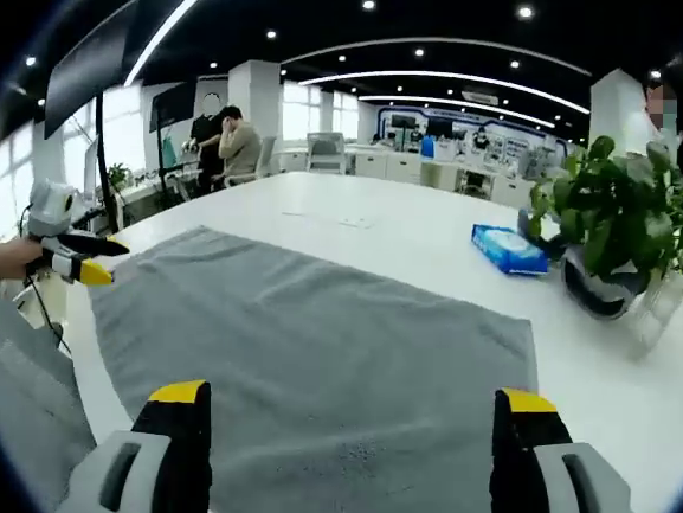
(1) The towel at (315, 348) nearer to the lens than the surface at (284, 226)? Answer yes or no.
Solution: Yes
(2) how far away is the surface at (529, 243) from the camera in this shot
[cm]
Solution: 40.0 cm, roughly.
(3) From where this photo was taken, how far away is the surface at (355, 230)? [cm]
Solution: Its depth is about 52.2 cm.
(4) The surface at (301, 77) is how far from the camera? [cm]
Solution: The camera is 429.7 cm from the surface at (301, 77).
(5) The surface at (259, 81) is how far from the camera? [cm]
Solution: The surface at (259, 81) sits about 300.5 cm away.
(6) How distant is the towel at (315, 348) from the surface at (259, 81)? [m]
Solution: Somewhere around 4.134 m.
